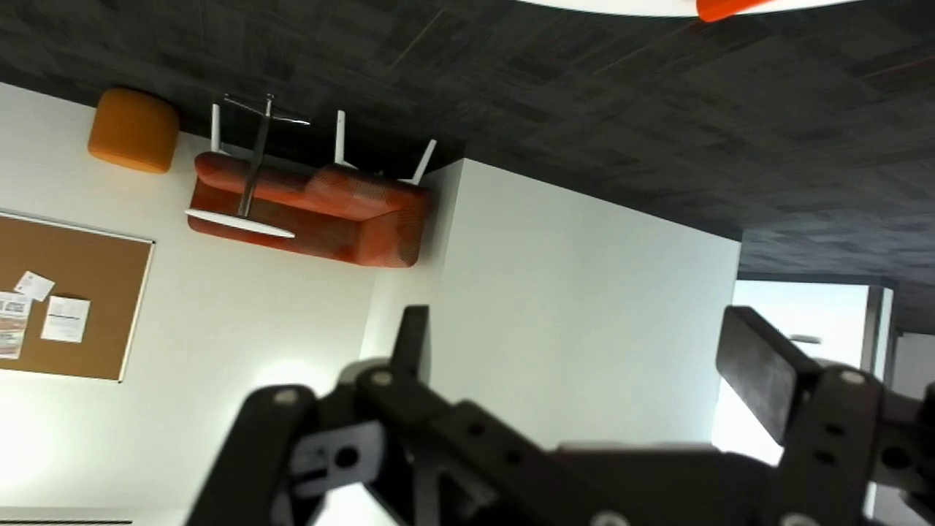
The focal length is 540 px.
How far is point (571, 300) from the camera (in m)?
4.796
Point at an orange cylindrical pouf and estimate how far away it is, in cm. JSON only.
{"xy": [133, 131], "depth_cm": 470.0}
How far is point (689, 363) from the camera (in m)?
5.224
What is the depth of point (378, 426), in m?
0.110
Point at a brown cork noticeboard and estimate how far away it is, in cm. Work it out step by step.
Pixel: (117, 292)
Opposite edges: (49, 374), (77, 226)
Size in the image = √((77 − 49)² + (374 − 226)²) = 151 px
Actual size ≈ 139.5 cm
Distance from the camera = focal length × actual size ÷ size in the image = 540 × 139.5 ÷ 151 = 498.9 cm
